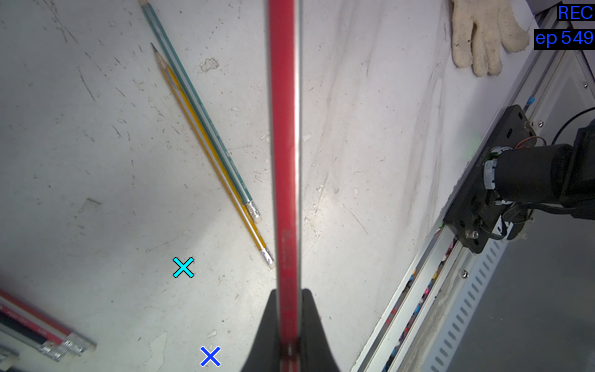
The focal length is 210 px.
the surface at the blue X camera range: 17.0 cm
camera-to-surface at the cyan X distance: 16.4 cm
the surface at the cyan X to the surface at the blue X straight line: 7.3 cm
